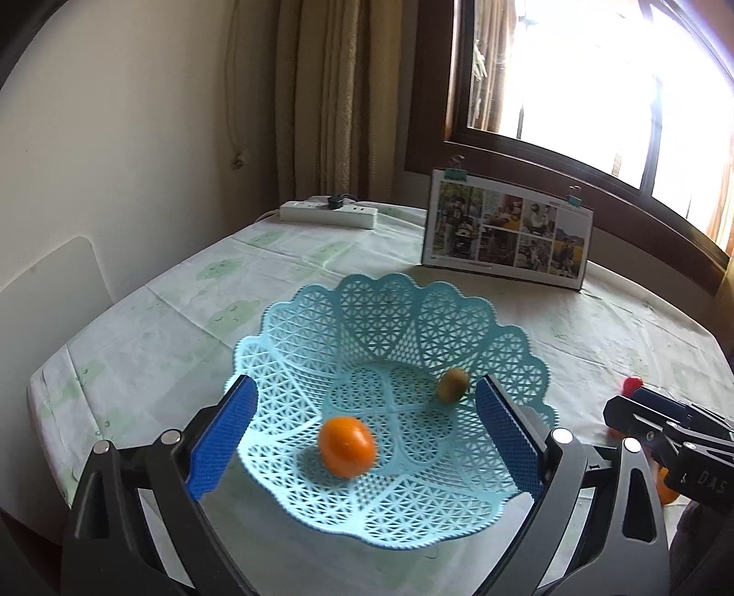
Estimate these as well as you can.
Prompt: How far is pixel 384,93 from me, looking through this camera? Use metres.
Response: Approximately 0.616 metres.

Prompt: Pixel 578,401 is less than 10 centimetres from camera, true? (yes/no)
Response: No.

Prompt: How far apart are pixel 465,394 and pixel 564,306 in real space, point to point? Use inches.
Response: Approximately 10.2 inches.

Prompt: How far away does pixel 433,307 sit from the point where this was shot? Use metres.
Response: Approximately 0.252 metres.

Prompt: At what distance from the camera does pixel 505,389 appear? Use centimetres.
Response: Approximately 19.0 centimetres.

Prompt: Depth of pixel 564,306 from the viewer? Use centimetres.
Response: Approximately 34.1 centimetres.

